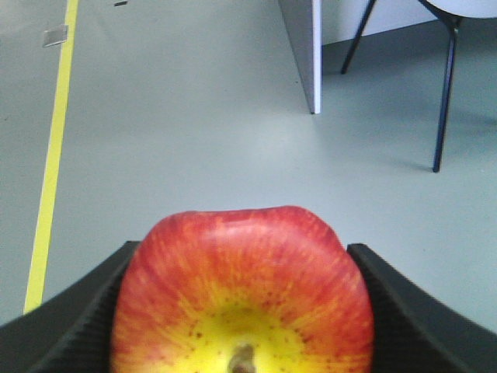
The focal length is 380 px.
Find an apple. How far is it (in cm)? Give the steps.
Position in the image: (244, 291)
Endpoints: (120, 289), (366, 289)
Apparent size = 366 - 120 = 246 px
Actual size ≈ 6.4 cm
Depth = focal length · actual size / apparent size = 380 · 6.4 / 246 = 9.9 cm
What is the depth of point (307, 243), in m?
0.101
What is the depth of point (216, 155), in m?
1.395
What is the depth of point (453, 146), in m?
1.261
